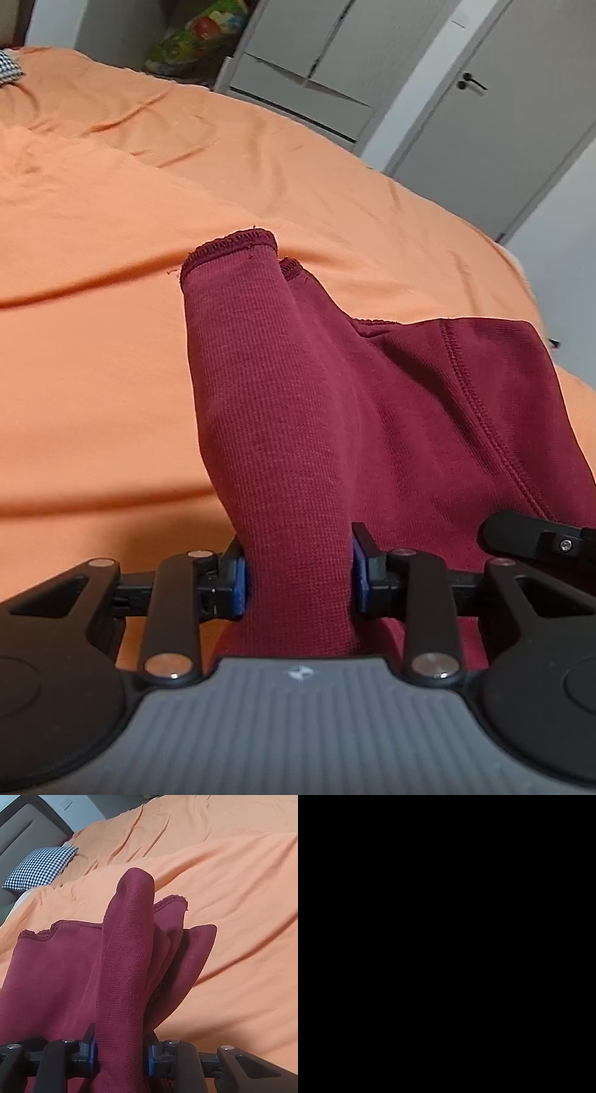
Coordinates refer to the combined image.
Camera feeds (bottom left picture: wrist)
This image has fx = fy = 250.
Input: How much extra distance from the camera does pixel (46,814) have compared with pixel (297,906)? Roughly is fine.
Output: 134 centimeters
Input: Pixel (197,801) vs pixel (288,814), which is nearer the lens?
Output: Pixel (288,814)
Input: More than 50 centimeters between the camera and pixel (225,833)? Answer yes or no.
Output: Yes
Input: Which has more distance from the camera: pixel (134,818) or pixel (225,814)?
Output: Pixel (134,818)
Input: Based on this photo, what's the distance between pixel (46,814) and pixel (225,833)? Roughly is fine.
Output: 155 centimeters
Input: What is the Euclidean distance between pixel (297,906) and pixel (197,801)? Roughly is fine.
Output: 100 centimeters
